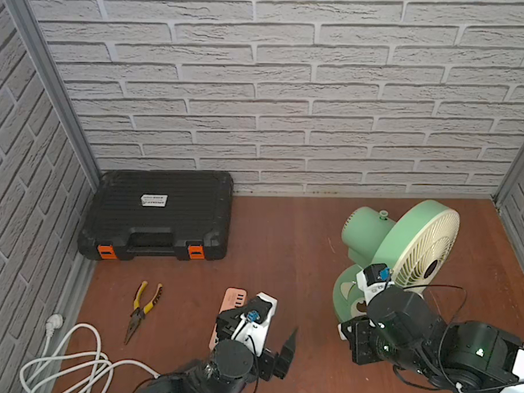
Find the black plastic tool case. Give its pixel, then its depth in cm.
(158, 213), 109.5 cm
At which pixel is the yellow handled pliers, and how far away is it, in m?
(138, 313), 0.975 m
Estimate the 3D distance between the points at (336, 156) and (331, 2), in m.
0.41
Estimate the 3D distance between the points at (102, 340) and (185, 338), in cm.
17.8
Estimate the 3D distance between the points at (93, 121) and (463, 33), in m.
0.91
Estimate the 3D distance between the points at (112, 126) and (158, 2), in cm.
35.3
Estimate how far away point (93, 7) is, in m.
0.86
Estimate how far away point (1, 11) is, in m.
0.81
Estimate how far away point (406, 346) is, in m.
0.53
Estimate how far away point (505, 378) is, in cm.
45.9
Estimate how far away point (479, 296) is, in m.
1.02
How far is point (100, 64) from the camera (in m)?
0.96
